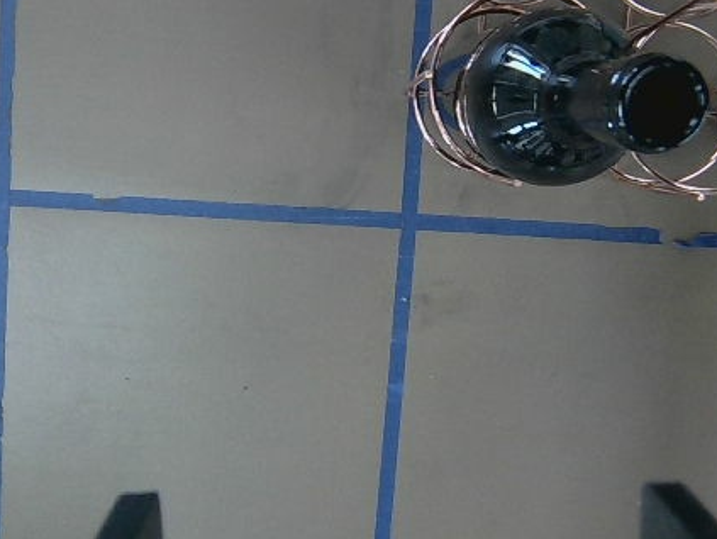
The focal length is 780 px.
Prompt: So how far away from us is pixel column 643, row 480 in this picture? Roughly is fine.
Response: 20 inches

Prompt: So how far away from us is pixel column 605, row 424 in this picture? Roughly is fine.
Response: 20 inches

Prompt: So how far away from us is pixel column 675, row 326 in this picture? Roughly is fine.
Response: 19 inches

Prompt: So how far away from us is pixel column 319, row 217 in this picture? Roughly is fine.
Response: 19 inches

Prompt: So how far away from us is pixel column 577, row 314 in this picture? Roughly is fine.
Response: 19 inches

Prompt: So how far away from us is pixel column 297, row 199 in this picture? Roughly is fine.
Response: 18 inches

